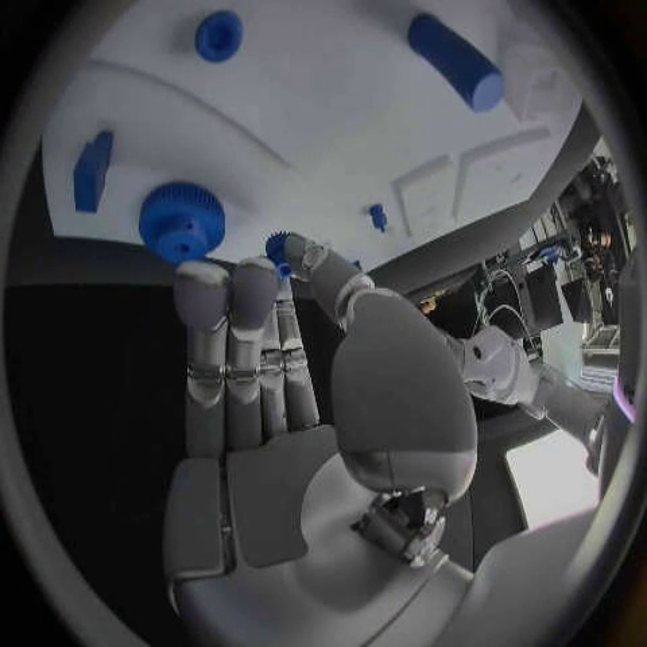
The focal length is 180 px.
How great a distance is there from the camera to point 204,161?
0.073 metres

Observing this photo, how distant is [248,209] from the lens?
0.120 m

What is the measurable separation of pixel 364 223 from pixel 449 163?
9.5cm

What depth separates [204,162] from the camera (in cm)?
7.4

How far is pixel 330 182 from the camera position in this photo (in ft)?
0.383

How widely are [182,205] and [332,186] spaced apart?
102 mm

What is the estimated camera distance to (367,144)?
0.090 m

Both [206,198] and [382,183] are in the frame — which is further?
[382,183]

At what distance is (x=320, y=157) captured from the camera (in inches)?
3.59

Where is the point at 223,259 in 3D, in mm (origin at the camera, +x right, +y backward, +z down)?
(-97, -168, -53)

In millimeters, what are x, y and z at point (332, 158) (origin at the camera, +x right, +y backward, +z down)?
(9, -96, -82)

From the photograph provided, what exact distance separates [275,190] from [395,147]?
3.37 inches

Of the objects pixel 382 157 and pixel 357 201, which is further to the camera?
pixel 357 201

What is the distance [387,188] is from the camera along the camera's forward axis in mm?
131

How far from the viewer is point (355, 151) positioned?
9.4 centimetres

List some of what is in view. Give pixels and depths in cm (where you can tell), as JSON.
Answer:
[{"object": "small blue gear", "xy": [279, 245]}, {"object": "toothed gear", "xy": [182, 220], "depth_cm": 8.6}]

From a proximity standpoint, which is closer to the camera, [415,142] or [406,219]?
[415,142]

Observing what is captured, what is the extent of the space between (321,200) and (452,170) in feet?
0.387
